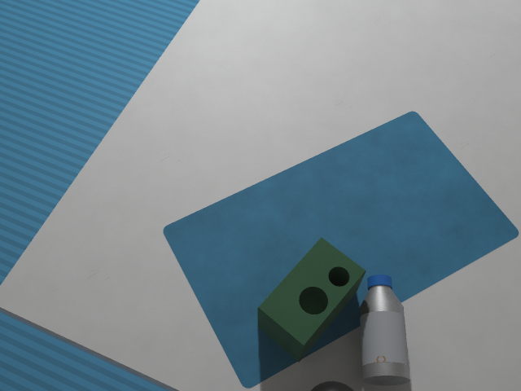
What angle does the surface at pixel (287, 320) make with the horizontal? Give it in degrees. 0 deg
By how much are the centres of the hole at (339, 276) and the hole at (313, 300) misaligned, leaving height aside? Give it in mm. 43 mm
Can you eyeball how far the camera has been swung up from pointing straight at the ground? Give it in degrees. 30 deg
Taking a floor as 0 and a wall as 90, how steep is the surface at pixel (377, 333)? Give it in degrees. 27 deg
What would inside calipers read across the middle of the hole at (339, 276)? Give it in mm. 25 mm
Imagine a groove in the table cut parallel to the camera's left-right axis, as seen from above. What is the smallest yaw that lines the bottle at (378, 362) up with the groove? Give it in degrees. 88 deg
